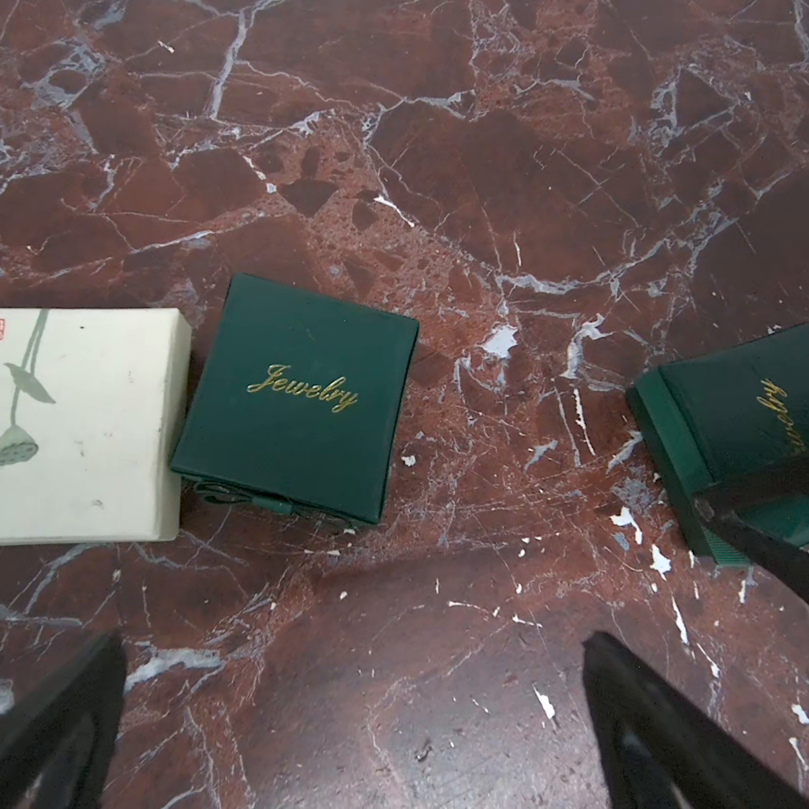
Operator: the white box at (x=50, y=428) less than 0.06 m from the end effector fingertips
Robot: no
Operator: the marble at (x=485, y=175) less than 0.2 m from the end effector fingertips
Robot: no
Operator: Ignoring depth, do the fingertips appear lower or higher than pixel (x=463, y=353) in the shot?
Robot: lower
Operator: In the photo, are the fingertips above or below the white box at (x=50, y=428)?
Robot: below
